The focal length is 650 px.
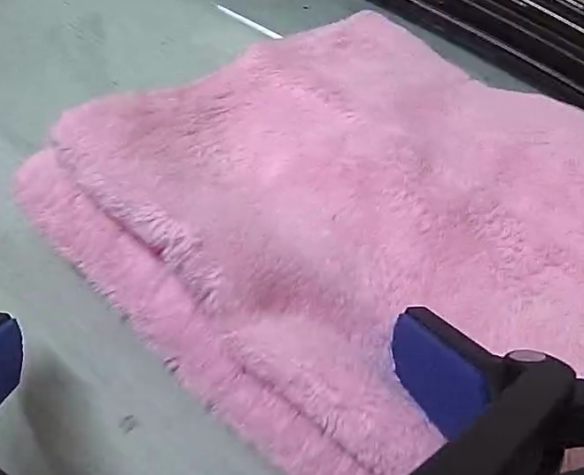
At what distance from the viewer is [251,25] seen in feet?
0.99

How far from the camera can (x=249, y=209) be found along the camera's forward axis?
16.9cm

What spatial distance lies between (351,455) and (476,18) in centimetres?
24.5

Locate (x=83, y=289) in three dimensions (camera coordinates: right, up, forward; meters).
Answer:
(-0.059, -0.016, 0.181)

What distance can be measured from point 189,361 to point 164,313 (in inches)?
0.52

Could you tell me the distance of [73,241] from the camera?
0.560 feet

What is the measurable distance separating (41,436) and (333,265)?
8.4cm

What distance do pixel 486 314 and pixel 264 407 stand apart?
62 mm

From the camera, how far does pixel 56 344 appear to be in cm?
16.7

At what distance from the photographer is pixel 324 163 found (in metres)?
0.19

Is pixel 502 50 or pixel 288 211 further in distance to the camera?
pixel 502 50

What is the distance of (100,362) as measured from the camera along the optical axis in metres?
0.17

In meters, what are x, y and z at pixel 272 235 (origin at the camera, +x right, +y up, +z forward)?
(-0.005, 0.000, 0.164)

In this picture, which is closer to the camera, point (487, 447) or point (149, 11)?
point (487, 447)

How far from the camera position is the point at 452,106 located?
22.6 centimetres

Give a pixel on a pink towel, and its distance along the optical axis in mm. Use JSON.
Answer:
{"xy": [348, 212], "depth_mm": 182}

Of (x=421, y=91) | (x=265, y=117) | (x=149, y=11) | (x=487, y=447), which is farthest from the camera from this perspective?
(x=149, y=11)

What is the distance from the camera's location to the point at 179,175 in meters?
0.17
